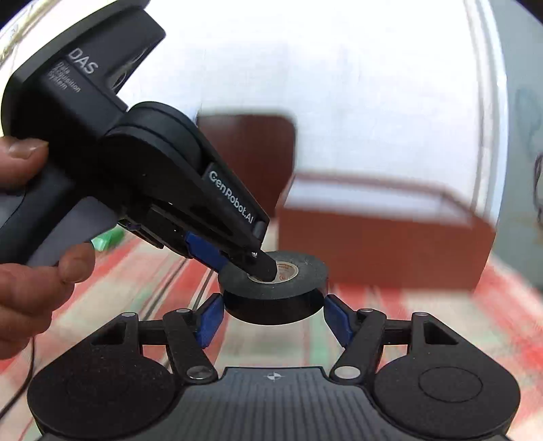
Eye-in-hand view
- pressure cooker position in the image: Not in frame.
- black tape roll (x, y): <275, 300>
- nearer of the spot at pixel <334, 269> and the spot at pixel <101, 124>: spot at pixel <101, 124>
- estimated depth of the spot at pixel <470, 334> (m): 0.202
